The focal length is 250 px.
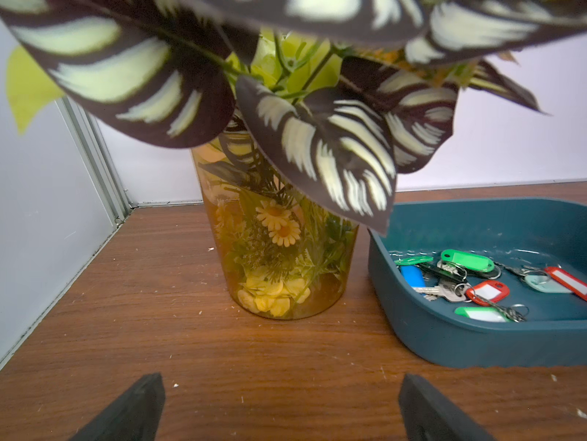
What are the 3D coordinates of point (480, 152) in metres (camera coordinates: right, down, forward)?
(0.355, -0.119, 0.510)

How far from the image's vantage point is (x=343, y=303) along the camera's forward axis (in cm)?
25.8

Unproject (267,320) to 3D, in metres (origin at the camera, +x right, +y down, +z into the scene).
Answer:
(-0.026, 0.094, 0.240)

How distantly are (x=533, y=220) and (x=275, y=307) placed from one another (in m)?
0.339

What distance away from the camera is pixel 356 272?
0.963 feet

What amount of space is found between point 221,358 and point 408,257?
0.244 metres

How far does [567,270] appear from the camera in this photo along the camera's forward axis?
29.9 cm

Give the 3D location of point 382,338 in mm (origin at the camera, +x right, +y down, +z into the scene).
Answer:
(80, 101, 227)

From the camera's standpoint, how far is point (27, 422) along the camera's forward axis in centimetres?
16.3

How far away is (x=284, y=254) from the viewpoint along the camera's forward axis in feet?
0.684

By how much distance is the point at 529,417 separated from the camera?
17.7 centimetres

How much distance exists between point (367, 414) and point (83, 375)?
0.771 feet

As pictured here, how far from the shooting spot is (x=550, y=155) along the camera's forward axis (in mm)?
523

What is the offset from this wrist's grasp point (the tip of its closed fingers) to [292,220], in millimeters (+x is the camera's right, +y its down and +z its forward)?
(5, -56, 104)

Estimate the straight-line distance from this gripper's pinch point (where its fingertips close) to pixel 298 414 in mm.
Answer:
111

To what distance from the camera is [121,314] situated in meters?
0.246

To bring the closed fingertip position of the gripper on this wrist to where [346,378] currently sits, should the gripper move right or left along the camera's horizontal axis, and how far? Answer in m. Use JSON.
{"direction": "right", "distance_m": 0.049}

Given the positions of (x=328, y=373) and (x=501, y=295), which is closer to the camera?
(x=328, y=373)

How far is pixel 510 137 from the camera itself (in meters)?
0.501

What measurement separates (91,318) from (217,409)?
0.176 metres

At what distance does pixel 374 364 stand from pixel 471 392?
7.0 centimetres

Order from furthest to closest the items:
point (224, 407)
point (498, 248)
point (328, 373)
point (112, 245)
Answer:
point (112, 245)
point (498, 248)
point (328, 373)
point (224, 407)

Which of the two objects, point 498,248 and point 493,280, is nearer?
point 493,280

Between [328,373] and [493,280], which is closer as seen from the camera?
[328,373]

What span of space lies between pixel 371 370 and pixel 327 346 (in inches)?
1.54

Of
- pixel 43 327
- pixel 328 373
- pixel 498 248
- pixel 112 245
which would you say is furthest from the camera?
pixel 112 245

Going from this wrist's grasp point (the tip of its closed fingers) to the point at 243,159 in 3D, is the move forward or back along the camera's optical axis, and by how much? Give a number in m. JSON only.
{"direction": "forward", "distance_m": 0.078}
